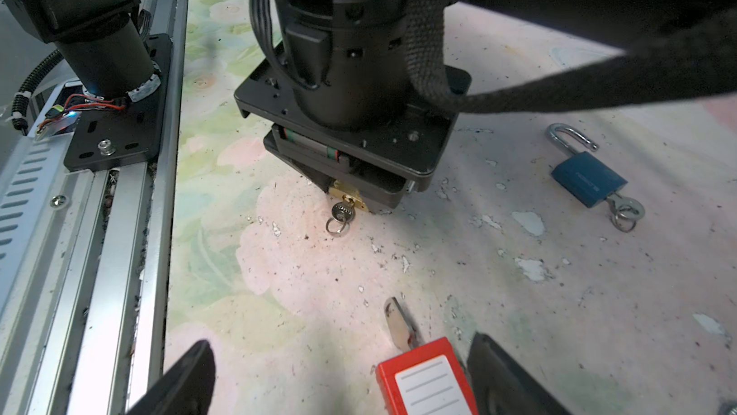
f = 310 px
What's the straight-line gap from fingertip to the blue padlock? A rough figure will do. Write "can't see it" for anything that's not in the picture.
That's about 23 centimetres.
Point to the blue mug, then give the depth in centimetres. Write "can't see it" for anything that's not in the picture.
can't see it
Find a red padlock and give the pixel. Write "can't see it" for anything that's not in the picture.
[430, 392]
